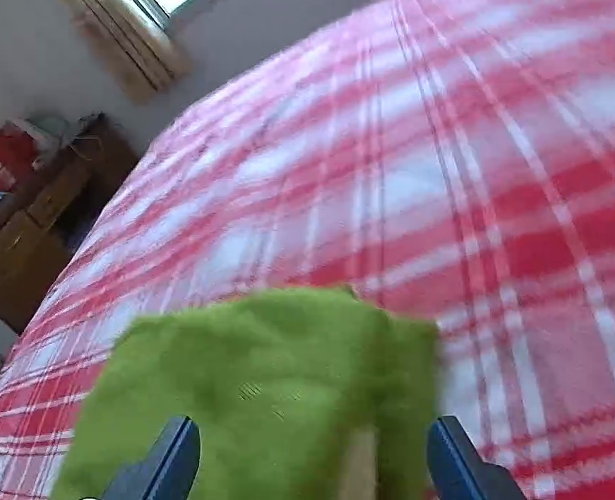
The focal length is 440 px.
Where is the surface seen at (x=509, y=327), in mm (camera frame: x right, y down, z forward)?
(87, 31, 170)

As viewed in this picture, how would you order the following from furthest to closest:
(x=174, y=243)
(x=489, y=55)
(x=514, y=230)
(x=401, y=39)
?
(x=401, y=39)
(x=174, y=243)
(x=489, y=55)
(x=514, y=230)

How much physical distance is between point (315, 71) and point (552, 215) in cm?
58.4

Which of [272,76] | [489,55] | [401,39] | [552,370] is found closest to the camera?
[552,370]

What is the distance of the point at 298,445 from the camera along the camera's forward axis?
0.136m

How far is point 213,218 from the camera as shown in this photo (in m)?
0.445

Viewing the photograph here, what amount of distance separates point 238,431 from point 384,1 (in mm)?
1103

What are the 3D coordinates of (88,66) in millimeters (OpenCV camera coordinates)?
(-1170, -1033, 1995)

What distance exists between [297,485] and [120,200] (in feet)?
2.934

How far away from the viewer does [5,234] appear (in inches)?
58.09

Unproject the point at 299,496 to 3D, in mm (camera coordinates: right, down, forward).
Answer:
(-3, 77, 121)

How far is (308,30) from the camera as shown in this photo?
1.808 m

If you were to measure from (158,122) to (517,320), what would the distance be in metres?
2.326

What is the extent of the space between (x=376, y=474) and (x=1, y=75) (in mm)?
2917

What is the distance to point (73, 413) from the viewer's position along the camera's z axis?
342 millimetres

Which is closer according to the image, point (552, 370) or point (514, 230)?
point (552, 370)

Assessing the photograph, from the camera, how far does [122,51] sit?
72.11 inches

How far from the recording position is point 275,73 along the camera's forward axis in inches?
34.83

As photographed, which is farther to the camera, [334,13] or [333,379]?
[334,13]

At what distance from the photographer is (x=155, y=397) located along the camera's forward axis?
0.696ft

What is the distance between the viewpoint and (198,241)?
1.414 ft

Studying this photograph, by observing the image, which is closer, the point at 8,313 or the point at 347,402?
the point at 347,402

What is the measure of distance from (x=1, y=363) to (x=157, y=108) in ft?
4.950
